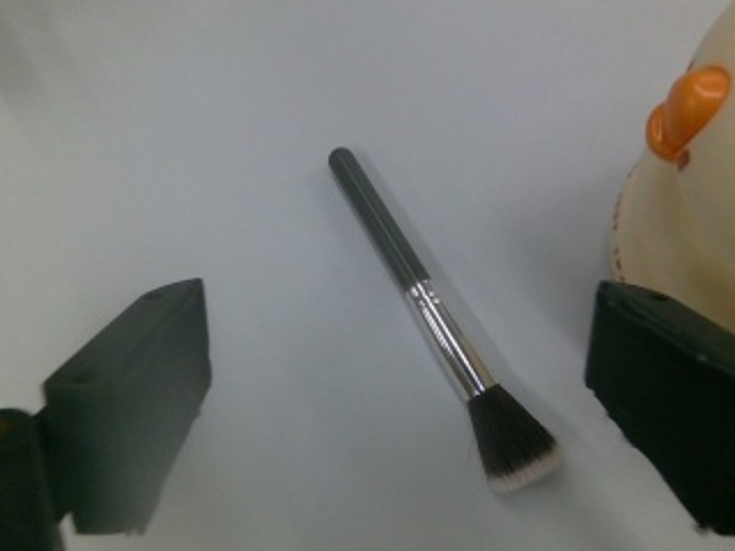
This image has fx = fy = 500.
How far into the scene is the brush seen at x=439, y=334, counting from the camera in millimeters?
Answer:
~191 millimetres
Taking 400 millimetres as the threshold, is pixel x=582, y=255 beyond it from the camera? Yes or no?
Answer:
no
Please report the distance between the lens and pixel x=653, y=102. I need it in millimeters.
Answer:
~200 millimetres
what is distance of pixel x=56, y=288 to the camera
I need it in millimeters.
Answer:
~240 millimetres
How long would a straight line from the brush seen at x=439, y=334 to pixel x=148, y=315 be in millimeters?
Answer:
~127 millimetres
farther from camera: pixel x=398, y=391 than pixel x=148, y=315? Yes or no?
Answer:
yes
